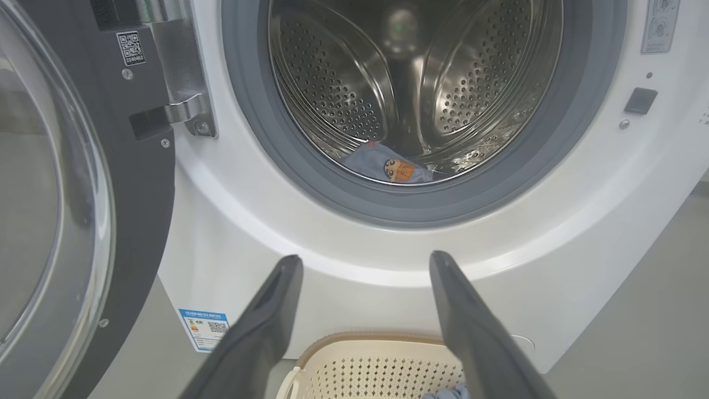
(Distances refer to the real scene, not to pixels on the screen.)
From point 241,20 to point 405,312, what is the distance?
1.191 feet

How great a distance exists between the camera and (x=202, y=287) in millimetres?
407

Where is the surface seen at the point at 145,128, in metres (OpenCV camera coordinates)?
(-0.153, -0.051, 0.239)

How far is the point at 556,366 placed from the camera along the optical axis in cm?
50.1

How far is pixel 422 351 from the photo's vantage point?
0.418 metres

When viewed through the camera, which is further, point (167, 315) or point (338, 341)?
point (167, 315)

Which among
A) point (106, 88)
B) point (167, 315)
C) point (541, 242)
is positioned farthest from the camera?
point (167, 315)

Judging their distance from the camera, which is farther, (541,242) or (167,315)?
(167,315)

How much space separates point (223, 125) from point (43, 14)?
0.484 ft

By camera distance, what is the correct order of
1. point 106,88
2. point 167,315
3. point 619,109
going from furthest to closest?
1. point 167,315
2. point 619,109
3. point 106,88

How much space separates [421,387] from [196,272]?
352 mm

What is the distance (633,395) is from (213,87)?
73.4cm

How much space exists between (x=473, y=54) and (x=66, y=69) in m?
0.547

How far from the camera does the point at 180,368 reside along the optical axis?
1.607 feet

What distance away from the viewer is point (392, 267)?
38.3 centimetres

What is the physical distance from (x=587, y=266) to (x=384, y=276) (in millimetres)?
237

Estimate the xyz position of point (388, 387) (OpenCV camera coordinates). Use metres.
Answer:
(0.051, 0.281, 0.459)

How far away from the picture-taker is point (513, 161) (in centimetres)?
31.6

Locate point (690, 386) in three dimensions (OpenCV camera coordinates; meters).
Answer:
(0.576, 0.320, 0.469)

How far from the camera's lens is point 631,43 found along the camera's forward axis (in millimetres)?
234

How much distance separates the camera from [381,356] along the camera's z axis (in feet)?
1.402

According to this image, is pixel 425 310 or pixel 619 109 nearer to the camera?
pixel 619 109

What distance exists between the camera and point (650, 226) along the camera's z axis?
30.6 cm
